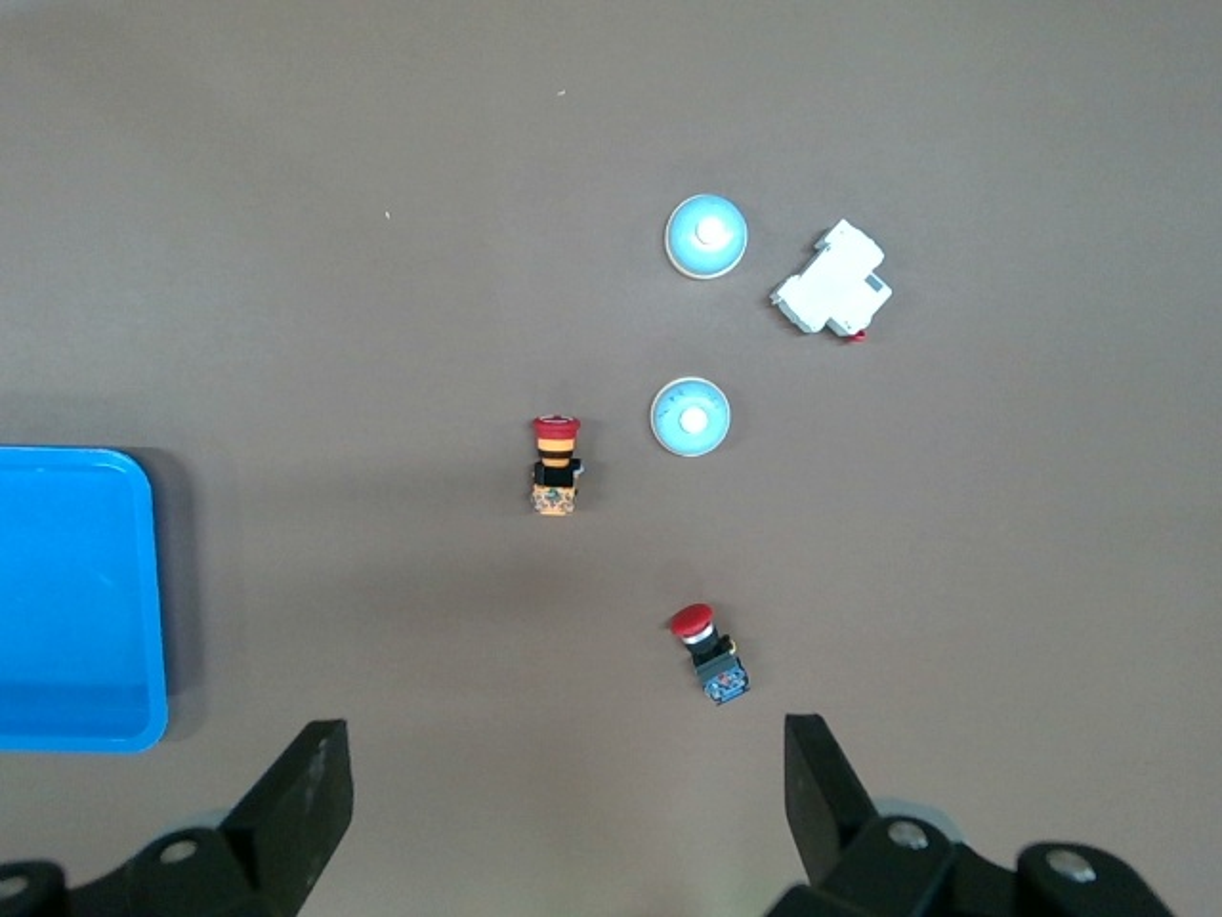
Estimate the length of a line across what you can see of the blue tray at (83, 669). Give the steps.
Real size ~ 26.0 cm
Opposite edges: (84, 449), (84, 751)
Size in pixels = 751 - 449 = 302 px
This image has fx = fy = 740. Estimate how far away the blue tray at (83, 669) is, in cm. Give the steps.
Depth = focal length * real size / size in pixels = 740 * 26.0 / 302 = 63.7 cm
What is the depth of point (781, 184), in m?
0.580
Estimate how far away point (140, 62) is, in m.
0.577
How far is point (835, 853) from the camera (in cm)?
11.5
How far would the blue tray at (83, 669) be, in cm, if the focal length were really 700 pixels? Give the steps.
Depth = focal length * real size / size in pixels = 700 * 26.0 / 302 = 60.3 cm
